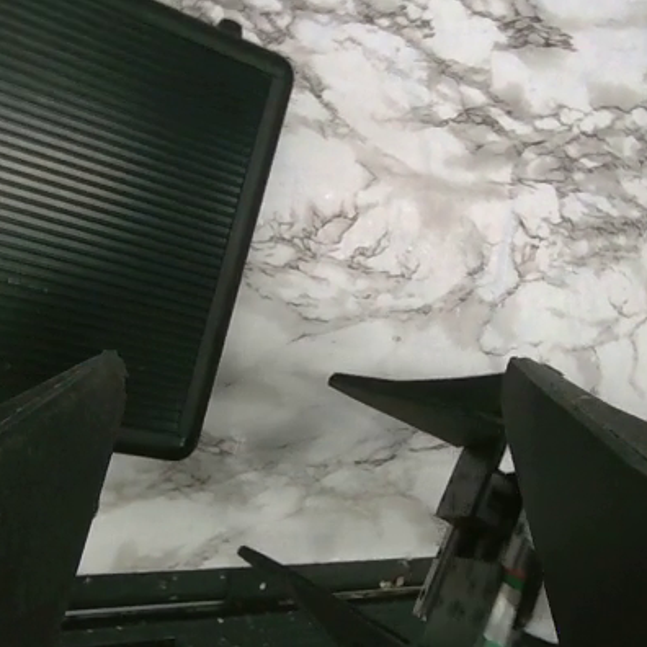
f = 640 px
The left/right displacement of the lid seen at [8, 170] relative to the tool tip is 132 mm left.
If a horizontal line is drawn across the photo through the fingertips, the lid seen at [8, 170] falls above it.
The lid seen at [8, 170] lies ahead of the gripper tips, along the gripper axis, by 129 mm.
